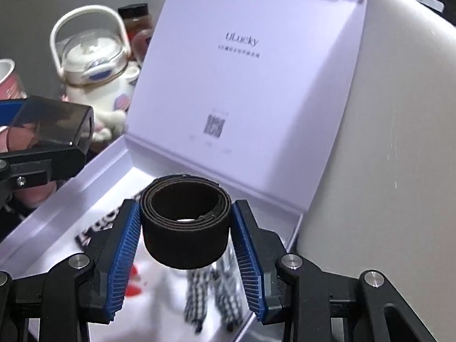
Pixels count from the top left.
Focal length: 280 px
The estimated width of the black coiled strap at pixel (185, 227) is 3.7 centimetres.
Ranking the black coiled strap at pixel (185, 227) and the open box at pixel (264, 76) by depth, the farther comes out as the open box.
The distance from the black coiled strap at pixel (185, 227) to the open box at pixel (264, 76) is 18.7 centimetres.
